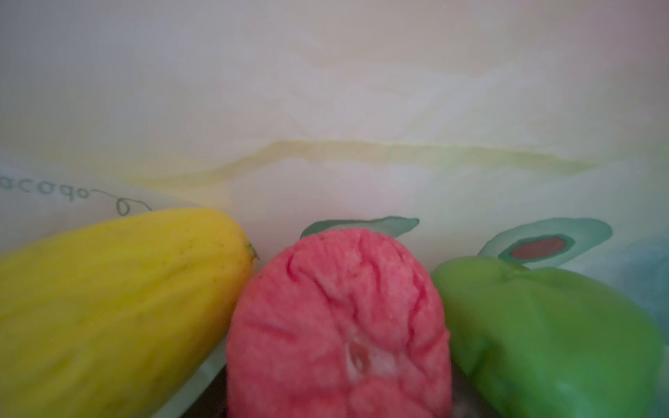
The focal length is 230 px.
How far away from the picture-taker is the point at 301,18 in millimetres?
157

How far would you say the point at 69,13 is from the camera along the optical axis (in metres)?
0.115

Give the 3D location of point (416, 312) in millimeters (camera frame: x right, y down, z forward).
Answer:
(23, 32, 70)

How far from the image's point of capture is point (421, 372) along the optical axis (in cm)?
6.2

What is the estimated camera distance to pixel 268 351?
0.199 feet

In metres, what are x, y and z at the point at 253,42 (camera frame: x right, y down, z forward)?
(-0.051, -0.088, 0.140)

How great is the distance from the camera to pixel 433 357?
0.063 metres

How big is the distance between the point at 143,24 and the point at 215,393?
165 millimetres

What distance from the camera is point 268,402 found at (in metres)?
0.055

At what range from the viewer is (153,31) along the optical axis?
0.125m

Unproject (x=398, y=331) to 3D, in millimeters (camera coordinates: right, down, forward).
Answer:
(17, 35, 66)

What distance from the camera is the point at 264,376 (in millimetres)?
57

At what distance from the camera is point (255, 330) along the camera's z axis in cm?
6.4

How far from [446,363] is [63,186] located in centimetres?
14.8
